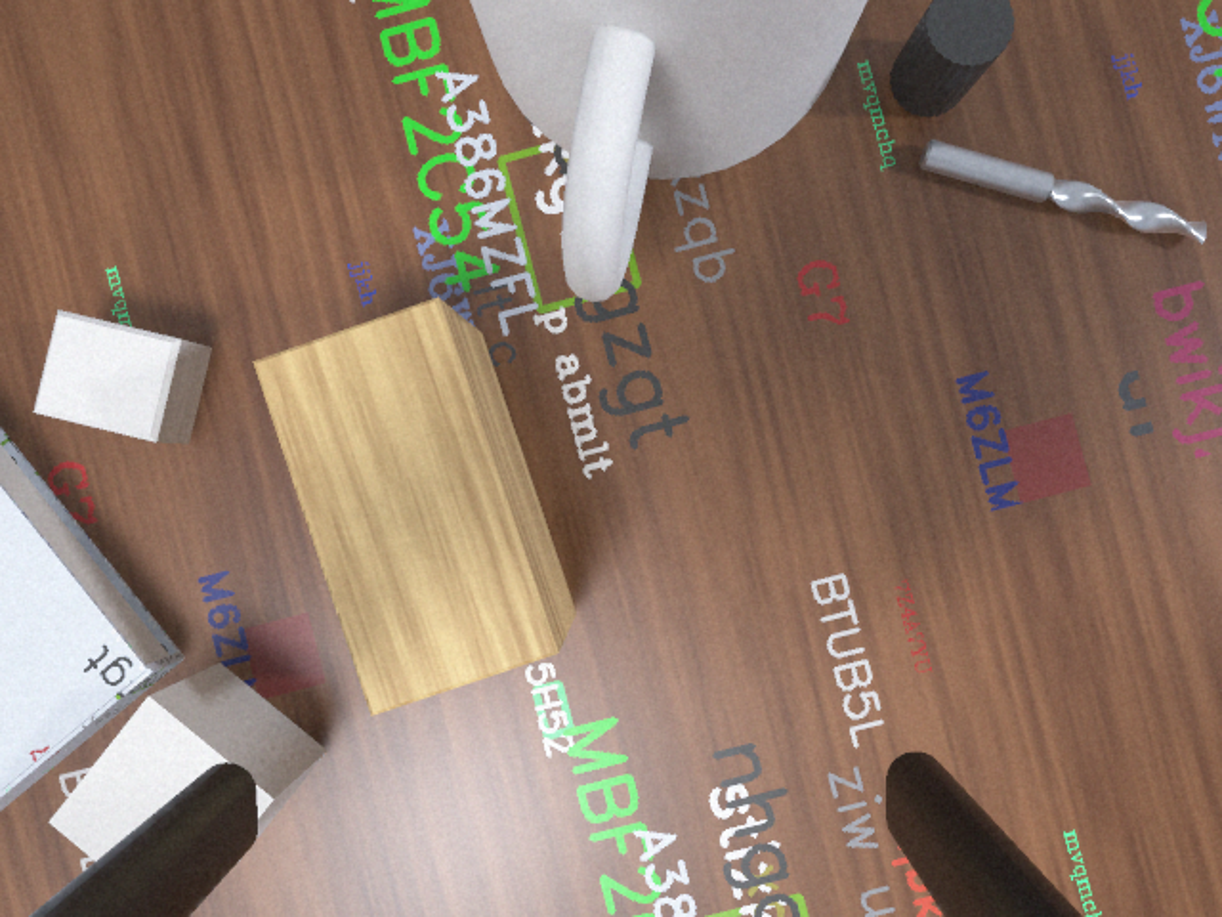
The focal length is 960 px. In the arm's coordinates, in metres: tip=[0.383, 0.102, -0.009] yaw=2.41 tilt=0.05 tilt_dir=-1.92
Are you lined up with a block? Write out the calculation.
Block: at (419, 503)
Where the gripper would land: (592, 697)
Offset right in the image: about -0.027 m
Offset up in the image: about 0.047 m
Image right, in the arm's axes = (cos(yaw), sin(yaw)) = (cos(2.41), sin(2.41)) = (-0.744, 0.668)
Image up, in the arm's axes = (-sin(yaw), cos(yaw)) = (-0.668, -0.744)
Move = offset right * image right + offset up * image up = -0.027 * (-0.744, 0.668) + 0.047 * (-0.668, -0.744) = (-0.011, -0.053) m
Goal = tip + move = (0.383, 0.102) + (-0.011, -0.053) = (0.372, 0.049) m
Distance to move = sqrt((-0.011)^2 + (-0.053)^2) = 0.054 m
Lined up (within 0.02 m)? 0.054 >= 0.02, so no
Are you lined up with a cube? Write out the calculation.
Cube: at (182, 751)
Where the gripper would land: (592, 697)
Offset right in the image: about -0.079 m
Offset up in the image: about -0.001 m
Image right, in the arm's axes = (cos(yaw), sin(yaw)) = (cos(2.41), sin(2.41)) = (-0.744, 0.668)
Image up, in the arm's axes = (-sin(yaw), cos(yaw)) = (-0.668, -0.744)
Move = offset right * image right + offset up * image up = -0.079 * (-0.744, 0.668) + (-0.001) * (-0.668, -0.744) = (0.059, -0.052) m
Goal = tip + move = (0.383, 0.102) + (0.059, -0.052) = (0.442, 0.050) m
Distance to move = sqrt(0.059^2 + (-0.052)^2) = 0.079 m
Lined up (within 0.02 m)? 0.079 >= 0.02, so no
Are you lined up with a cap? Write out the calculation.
Cap: at (949, 54)
Where the gripper would land: (592, 697)
Offset right in the image: about 0.074 m
Offset up in the image: about 0.131 m
Image right, in the arm's axes = (cos(yaw), sin(yaw)) = (cos(2.41), sin(2.41)) = (-0.744, 0.668)
Image up, in the arm's axes = (-sin(yaw), cos(yaw)) = (-0.668, -0.744)
Move = offset right * image right + offset up * image up = 0.074 * (-0.744, 0.668) + 0.131 * (-0.668, -0.744) = (-0.143, -0.048) m
Goal = tip + move = (0.383, 0.102) + (-0.143, -0.048) = (0.240, 0.054) m
Distance to move = sqrt((-0.143)^2 + (-0.048)^2) = 0.151 m
Lined up (within 0.02 m)? 0.151 >= 0.02, so no
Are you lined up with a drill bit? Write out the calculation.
Drill bit: at (1053, 190)
Where the gripper would land: (592, 697)
Offset right in the image: about 0.104 m
Offset up in the image: about 0.111 m
Image right, in the arm's axes = (cos(yaw), sin(yaw)) = (cos(2.41), sin(2.41)) = (-0.744, 0.668)
Image up, in the arm's axes = (-sin(yaw), cos(yaw)) = (-0.668, -0.744)
Move = offset right * image right + offset up * image up = 0.104 * (-0.744, 0.668) + 0.111 * (-0.668, -0.744) = (-0.152, -0.013) m
Goal = tip + move = (0.383, 0.102) + (-0.152, -0.013) = (0.231, 0.089) m
Distance to move = sqrt((-0.152)^2 + (-0.013)^2) = 0.153 m
Lined up (within 0.02 m)? 0.153 >= 0.02, so no
